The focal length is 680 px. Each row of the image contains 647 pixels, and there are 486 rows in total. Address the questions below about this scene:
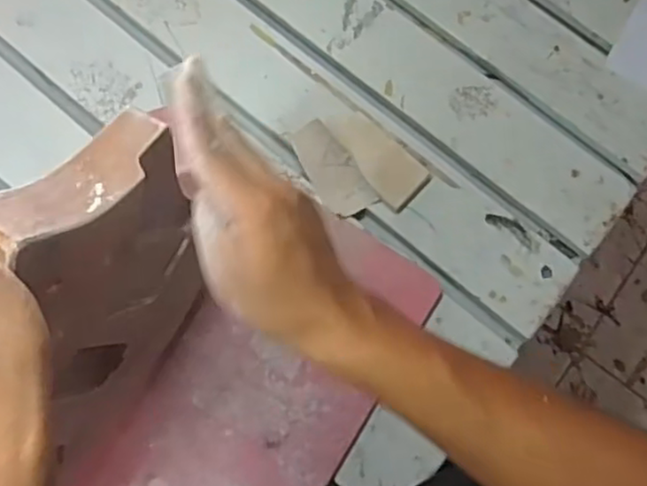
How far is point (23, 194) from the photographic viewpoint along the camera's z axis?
361 mm

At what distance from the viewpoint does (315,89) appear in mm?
682

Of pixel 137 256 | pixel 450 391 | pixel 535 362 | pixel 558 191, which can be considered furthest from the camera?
pixel 535 362

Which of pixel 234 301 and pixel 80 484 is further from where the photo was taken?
pixel 80 484

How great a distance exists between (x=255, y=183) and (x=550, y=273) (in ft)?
1.27

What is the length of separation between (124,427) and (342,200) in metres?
0.28

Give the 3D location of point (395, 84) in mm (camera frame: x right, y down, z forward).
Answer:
(74, -165, 693)

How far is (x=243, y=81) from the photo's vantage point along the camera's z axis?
685 millimetres

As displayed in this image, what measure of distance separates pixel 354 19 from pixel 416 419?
18.11 inches

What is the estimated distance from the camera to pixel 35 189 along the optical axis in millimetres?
369

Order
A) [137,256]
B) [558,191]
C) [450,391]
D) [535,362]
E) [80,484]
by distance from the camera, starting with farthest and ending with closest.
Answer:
1. [535,362]
2. [558,191]
3. [80,484]
4. [137,256]
5. [450,391]

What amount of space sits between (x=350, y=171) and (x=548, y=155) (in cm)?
20.3

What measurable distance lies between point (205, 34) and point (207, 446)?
402 millimetres

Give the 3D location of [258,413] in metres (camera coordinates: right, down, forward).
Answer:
(-0.057, 0.147, 0.617)

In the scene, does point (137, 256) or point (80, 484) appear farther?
point (80, 484)

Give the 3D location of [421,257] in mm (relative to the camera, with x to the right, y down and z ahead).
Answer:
(95, 12, 663)

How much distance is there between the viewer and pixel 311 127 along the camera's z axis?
0.65 meters

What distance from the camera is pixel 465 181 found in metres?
0.67

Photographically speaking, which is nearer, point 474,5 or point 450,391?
point 450,391

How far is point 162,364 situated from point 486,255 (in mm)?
314

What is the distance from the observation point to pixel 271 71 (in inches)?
27.04

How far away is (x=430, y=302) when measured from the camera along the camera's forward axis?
649mm

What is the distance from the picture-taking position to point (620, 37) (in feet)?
2.32
